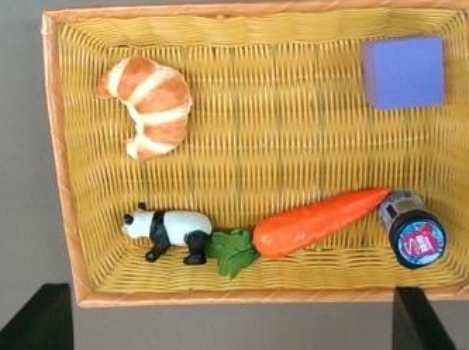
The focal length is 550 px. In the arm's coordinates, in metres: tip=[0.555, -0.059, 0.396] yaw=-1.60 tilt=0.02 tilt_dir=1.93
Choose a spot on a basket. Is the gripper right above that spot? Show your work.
Basket: at (285, 134)
Where the gripper would land: (265, 136)
Offset right in the picture ≈ 0.021 m
Offset up in the picture ≈ 0.002 m
Picture right, in the arm's axes = (cos(yaw), sin(yaw)) = (cos(-1.60), sin(-1.60)) = (-0.029, -1.000)
Picture up, in the arm's axes = (-sin(yaw), cos(yaw)) = (1.000, -0.029)
Move = offset right × picture right + offset up × picture up = 0.021 × (-0.029, -1.000) + 0.002 × (1.000, -0.029) = (0.001, -0.021) m
Target = tip + move = (0.555, -0.059) + (0.001, -0.021) = (0.556, -0.080) m
Distance to move = √(0.001² + (-0.021)²) = 0.021 m
Lined up (within 0.02 m)? 0.021 ≥ 0.02, so no
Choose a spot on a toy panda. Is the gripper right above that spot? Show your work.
Toy panda: at (166, 227)
Where the gripper would land: (265, 136)
Offset right in the picture ≈ -0.099 m
Offset up in the picture ≈ -0.086 m
Picture right, in the arm's axes = (cos(yaw), sin(yaw)) = (cos(-1.60), sin(-1.60)) = (-0.029, -1.000)
Picture up, in the arm's axes = (-sin(yaw), cos(yaw)) = (1.000, -0.029)
Move = offset right × picture right + offset up × picture up = -0.099 × (-0.029, -1.000) + (-0.086) × (1.000, -0.029) = (-0.083, 0.101) m
Target = tip + move = (0.555, -0.059) + (-0.083, 0.101) = (0.472, 0.042) m
Distance to move = √((-0.083)² + 0.101²) = 0.131 m
Lined up (within 0.02 m)? 0.131 ≥ 0.02, so no
